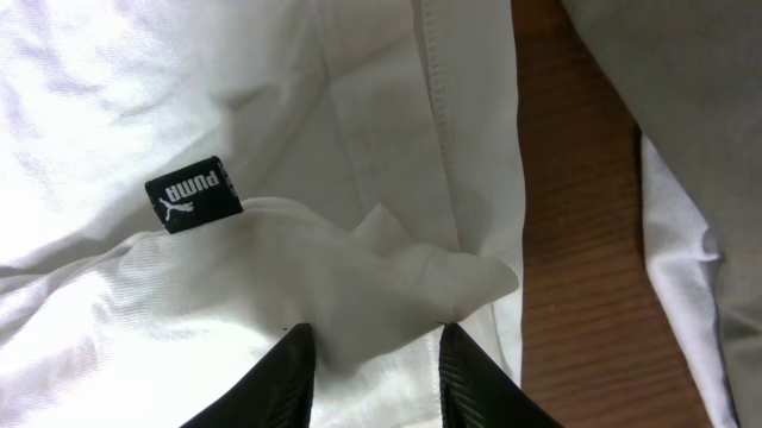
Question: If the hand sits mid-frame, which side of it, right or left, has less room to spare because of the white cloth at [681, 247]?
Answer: right

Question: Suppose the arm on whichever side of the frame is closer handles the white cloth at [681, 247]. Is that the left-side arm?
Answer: no

